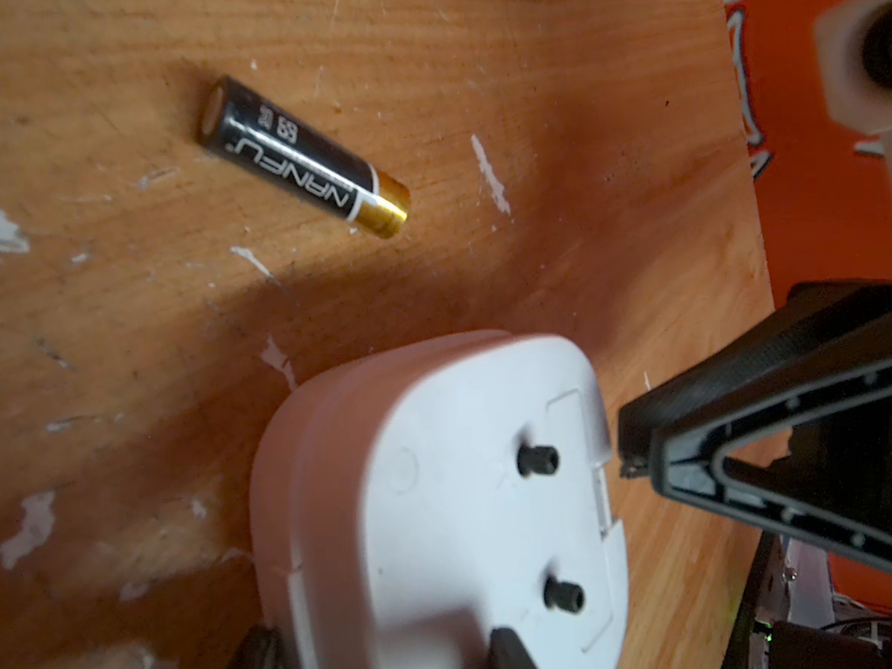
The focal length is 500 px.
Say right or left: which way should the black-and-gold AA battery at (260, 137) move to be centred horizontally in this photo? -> Right
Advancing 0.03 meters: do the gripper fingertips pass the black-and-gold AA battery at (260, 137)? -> No
